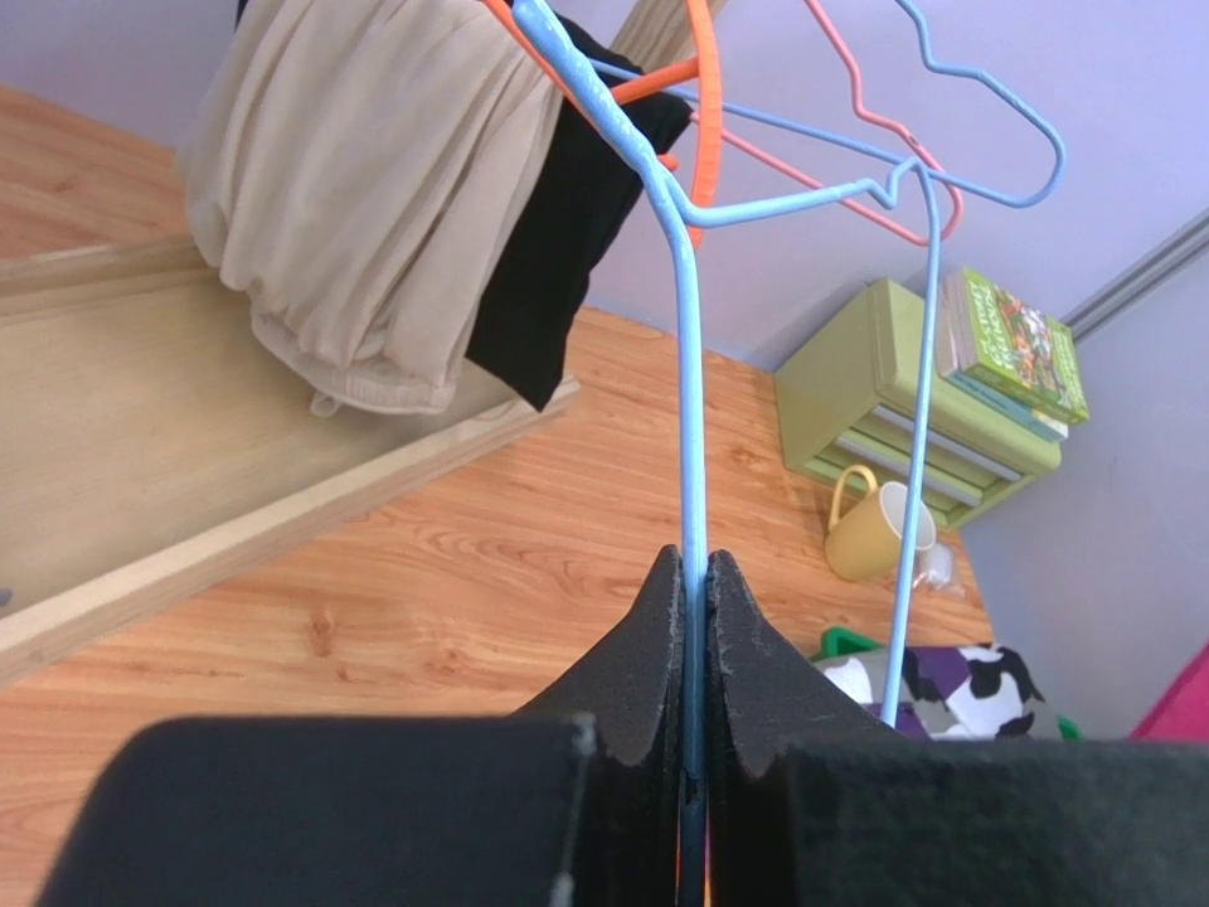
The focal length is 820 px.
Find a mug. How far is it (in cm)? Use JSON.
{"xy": [862, 530], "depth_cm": 86.6}
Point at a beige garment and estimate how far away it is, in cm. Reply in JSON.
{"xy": [364, 153], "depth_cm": 44.4}
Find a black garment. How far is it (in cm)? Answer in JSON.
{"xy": [587, 187], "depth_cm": 45.9}
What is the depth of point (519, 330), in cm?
53.9
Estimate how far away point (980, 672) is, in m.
0.688
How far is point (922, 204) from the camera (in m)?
0.871
